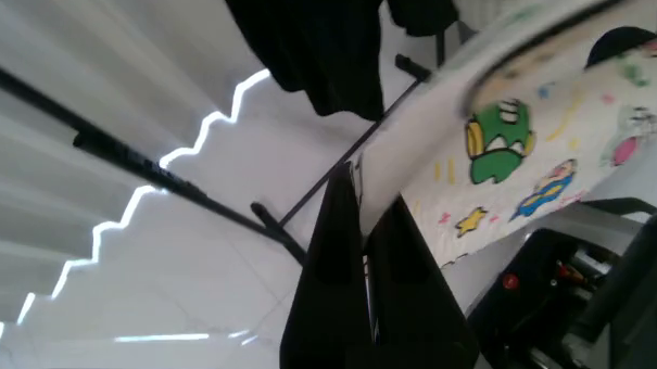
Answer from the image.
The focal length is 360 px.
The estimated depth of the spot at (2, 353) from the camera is 48.9 inches.
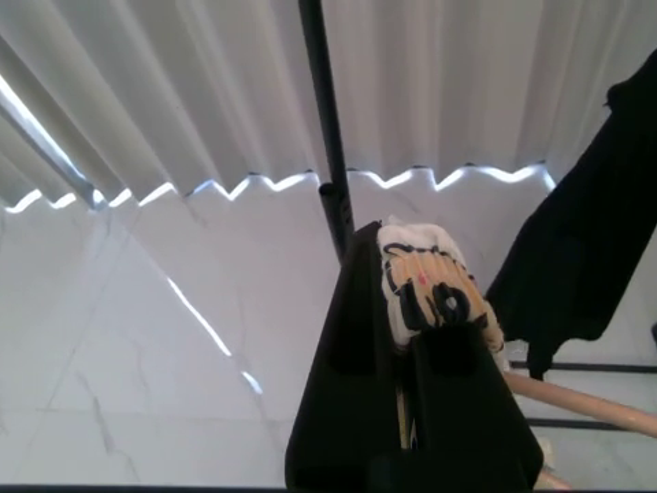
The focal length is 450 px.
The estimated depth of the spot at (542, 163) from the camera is 54.8 inches.
